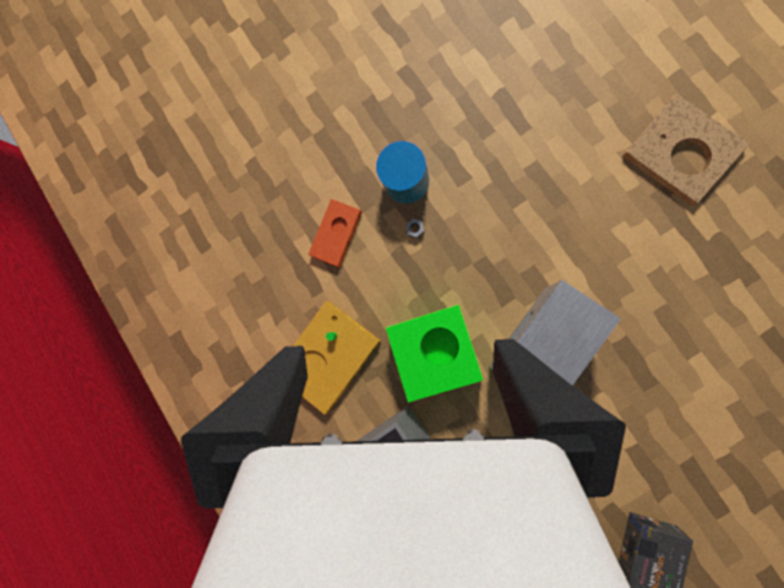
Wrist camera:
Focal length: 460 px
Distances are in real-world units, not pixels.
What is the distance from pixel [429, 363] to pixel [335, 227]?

approximately 169 millimetres

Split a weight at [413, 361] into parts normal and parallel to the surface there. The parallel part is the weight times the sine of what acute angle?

approximately 0 degrees

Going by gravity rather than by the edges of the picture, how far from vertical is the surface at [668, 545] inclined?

approximately 90 degrees

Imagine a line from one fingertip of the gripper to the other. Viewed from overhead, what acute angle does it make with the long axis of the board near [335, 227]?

approximately 66 degrees

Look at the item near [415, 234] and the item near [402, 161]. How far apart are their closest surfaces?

approximately 18 millimetres

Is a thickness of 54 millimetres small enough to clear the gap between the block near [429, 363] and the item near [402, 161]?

yes

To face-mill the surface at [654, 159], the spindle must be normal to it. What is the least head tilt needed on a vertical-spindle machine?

approximately 0 degrees

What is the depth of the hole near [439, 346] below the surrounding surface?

approximately 23 millimetres

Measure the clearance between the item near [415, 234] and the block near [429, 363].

approximately 77 millimetres

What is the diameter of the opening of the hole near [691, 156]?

approximately 34 millimetres

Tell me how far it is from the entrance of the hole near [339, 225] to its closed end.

approximately 6 millimetres

